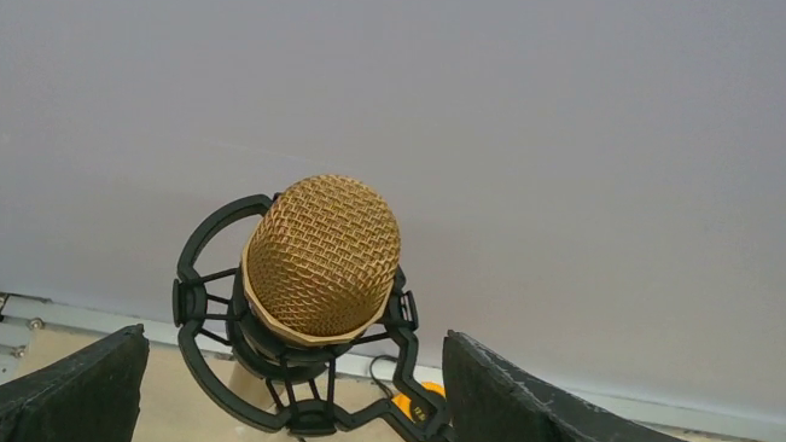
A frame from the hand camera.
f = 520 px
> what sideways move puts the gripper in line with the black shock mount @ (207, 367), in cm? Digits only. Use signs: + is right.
-3.3
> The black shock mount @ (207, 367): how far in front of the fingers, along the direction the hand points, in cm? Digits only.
1.3
